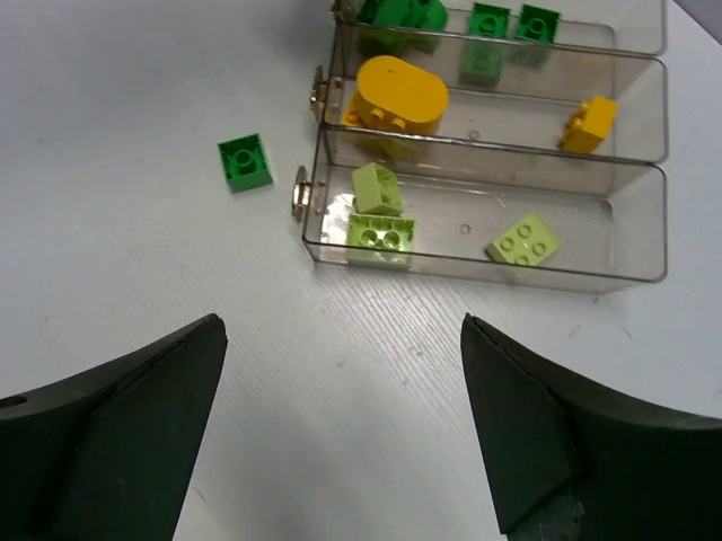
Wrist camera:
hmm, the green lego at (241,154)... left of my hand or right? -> Left
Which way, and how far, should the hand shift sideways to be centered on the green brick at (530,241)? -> Right by 12.6 cm
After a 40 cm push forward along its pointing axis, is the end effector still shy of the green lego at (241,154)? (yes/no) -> No
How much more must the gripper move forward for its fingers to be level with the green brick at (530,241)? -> About 13.7 cm
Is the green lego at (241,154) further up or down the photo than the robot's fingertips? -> Up
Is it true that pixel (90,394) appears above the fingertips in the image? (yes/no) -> No
